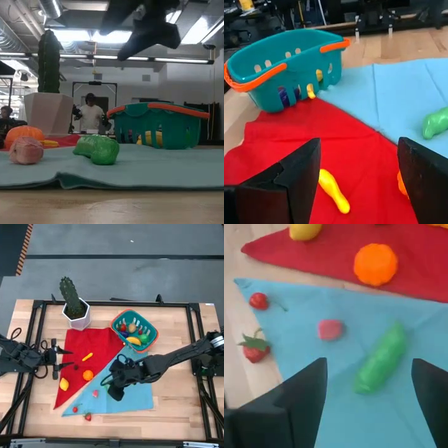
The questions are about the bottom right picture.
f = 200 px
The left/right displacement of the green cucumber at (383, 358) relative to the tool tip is 2.1 cm right.
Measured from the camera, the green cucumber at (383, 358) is 22.0 cm away.
